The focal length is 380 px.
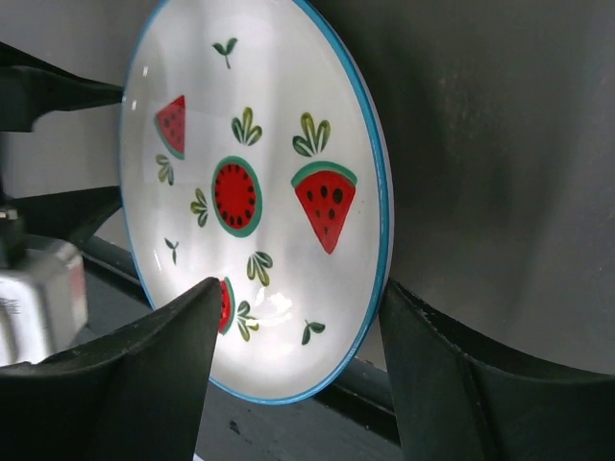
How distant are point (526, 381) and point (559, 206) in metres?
0.11

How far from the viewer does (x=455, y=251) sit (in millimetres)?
160

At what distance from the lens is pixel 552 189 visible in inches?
5.32

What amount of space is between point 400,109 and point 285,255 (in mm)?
85

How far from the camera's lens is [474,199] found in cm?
15.1

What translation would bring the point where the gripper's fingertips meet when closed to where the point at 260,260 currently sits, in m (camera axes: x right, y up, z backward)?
(-0.021, 0.006, -0.049)

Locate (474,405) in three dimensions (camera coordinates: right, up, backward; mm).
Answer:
(29, -30, -65)

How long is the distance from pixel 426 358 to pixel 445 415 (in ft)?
0.05

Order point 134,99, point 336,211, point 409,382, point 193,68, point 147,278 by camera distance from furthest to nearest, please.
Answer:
point 147,278 → point 134,99 → point 193,68 → point 336,211 → point 409,382

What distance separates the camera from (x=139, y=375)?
0.245ft

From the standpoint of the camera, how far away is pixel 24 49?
32.2cm

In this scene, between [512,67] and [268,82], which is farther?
[268,82]

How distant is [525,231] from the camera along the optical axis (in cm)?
14.3

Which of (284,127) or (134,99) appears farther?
(134,99)

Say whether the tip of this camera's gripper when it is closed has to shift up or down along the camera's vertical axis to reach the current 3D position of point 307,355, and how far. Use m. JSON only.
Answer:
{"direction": "down", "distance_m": 0.039}

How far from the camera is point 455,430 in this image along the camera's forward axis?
73mm

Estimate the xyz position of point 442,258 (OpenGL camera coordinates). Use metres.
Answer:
(0.059, -0.011, -0.164)

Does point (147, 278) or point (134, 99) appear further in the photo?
point (147, 278)

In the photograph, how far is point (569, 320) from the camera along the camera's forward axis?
0.14m

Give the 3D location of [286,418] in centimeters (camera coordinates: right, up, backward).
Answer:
(-1.3, -11.9, -24.1)

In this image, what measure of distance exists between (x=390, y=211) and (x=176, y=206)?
144 mm

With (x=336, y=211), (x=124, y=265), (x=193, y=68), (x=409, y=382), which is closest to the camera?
(x=409, y=382)

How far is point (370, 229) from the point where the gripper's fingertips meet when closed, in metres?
0.04

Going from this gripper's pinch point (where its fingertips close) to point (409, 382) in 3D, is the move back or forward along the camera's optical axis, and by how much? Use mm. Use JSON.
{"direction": "back", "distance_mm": 46}

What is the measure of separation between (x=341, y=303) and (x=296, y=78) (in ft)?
0.32

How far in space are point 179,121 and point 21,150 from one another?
0.27m

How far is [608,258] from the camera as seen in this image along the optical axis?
13.1cm
